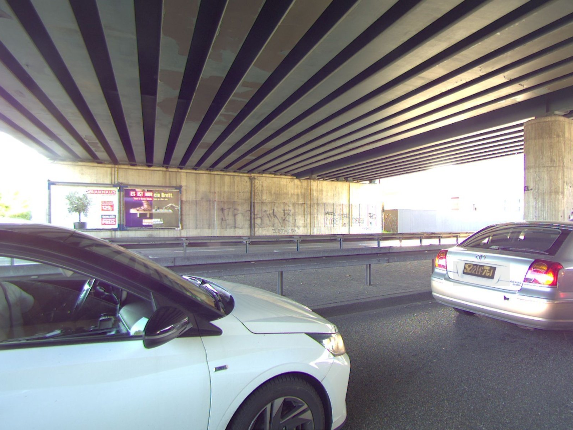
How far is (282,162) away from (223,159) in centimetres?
413

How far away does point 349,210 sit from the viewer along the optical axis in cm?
3253

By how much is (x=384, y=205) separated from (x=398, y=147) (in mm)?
18465

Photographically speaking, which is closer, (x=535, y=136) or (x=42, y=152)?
(x=535, y=136)

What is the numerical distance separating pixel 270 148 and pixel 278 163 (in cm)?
418

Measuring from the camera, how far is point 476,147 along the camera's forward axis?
19.8 metres

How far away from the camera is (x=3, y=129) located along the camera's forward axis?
51.6ft

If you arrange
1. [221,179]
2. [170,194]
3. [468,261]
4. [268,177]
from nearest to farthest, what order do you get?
1. [468,261]
2. [170,194]
3. [221,179]
4. [268,177]

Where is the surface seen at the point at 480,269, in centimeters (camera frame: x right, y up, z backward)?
(236, -64, -424)

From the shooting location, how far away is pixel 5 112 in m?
13.1

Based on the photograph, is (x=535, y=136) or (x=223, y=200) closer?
(x=535, y=136)

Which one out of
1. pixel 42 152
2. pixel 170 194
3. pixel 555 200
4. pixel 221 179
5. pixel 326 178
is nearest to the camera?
pixel 555 200

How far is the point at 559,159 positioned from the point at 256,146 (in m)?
13.5

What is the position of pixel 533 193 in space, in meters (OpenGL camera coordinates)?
(8.65, 0.72, -12.20)

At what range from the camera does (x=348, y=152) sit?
21114 mm

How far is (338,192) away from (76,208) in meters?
20.4

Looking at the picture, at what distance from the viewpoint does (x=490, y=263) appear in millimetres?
4226

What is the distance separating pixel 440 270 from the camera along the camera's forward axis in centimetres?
490

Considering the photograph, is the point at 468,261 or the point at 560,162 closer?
the point at 468,261

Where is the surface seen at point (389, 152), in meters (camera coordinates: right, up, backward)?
(6.20, 3.63, -21.23)

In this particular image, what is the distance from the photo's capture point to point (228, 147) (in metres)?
22.5

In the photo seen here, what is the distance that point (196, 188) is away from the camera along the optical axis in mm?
25579

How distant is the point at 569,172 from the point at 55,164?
25.6m
